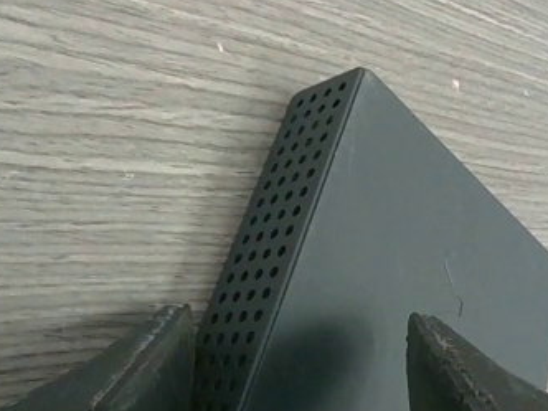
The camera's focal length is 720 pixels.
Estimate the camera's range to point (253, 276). Depth: 5.9 inches.
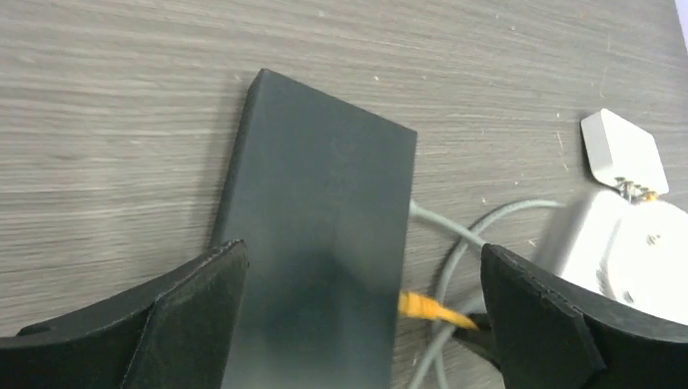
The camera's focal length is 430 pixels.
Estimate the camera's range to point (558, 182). Depth: 14.1 inches.
